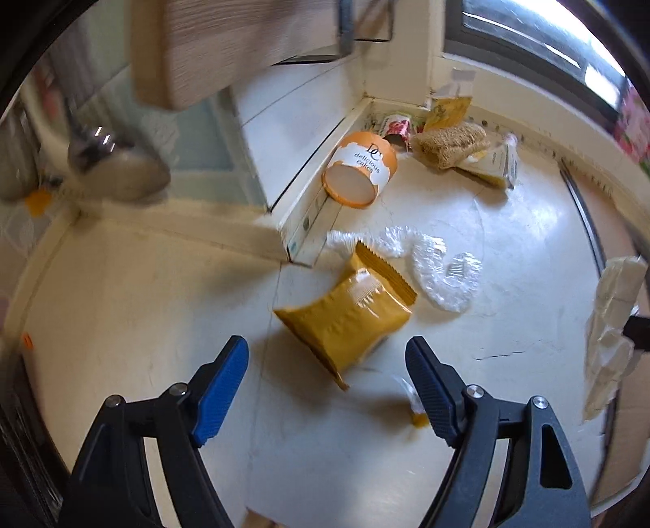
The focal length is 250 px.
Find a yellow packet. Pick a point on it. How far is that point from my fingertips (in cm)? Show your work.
Where the fingertips would meet: pixel (323, 340), depth ≈ 13.1 cm
Yellow packet: pixel (345, 320), depth ≈ 13.9 cm
Ahead = object depth - fingertip depth = 13.9 - 13.1 = 0.8 cm
Right of the fingertips ≈ 1.2 cm
Down from the fingertips ≈ -0.9 cm
Distance = √(ahead² + right² + down²) = √(0.8² + 1.2² + (-0.9)²) = 1.7 cm
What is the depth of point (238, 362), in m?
0.102
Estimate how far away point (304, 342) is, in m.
0.148
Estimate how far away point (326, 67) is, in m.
0.170
